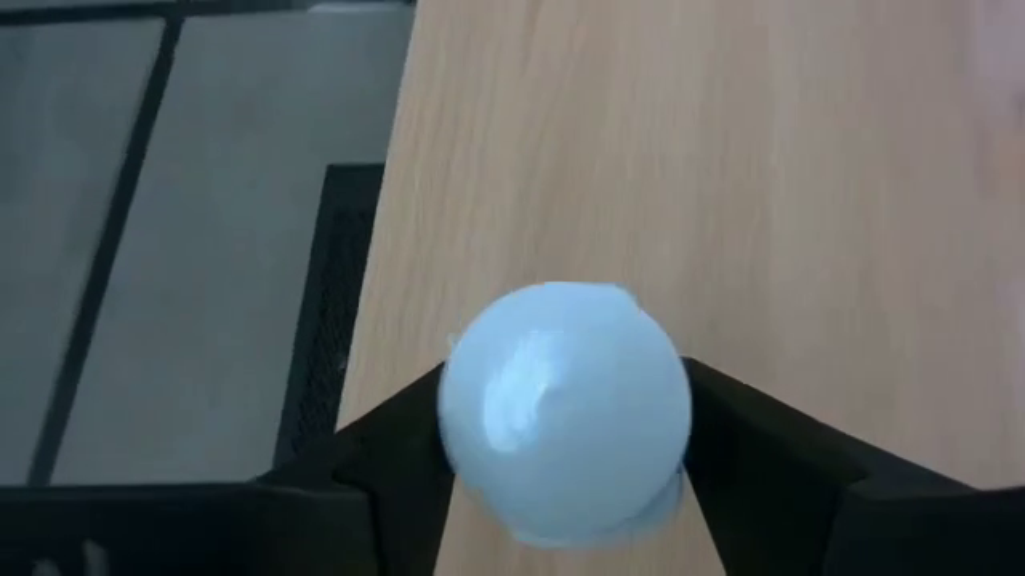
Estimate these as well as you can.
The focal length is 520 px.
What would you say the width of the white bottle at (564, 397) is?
~40 mm.
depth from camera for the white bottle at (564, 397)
~76 mm.
